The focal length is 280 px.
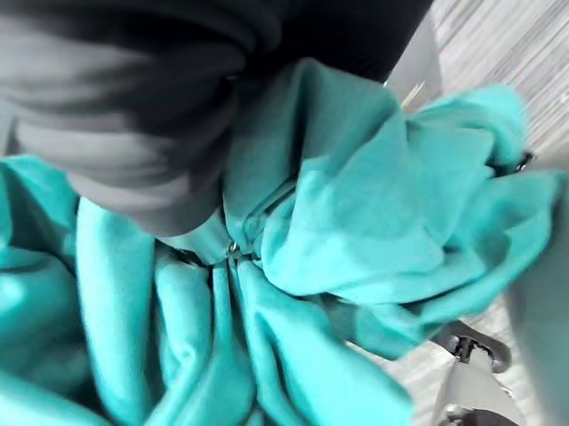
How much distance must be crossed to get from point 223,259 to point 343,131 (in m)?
0.049

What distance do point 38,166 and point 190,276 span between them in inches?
2.02

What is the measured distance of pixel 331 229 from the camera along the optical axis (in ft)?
0.248

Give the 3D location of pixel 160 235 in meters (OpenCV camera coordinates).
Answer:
(-0.026, 0.002, 0.067)

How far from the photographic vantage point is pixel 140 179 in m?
0.051

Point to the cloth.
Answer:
(355, 231)

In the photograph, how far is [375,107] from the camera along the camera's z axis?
74mm

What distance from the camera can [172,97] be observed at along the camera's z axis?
41 mm

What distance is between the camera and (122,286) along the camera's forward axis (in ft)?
0.247

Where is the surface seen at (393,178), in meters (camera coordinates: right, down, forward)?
(0.034, -0.013, 0.077)

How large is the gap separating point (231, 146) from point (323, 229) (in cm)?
3.2

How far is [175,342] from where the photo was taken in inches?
2.89

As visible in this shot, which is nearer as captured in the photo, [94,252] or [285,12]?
[285,12]

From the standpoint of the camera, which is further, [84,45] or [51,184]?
[51,184]

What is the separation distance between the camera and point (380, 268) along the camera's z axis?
8.0 cm

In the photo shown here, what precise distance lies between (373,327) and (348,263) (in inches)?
1.29

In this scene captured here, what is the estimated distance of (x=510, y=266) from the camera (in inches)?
3.66
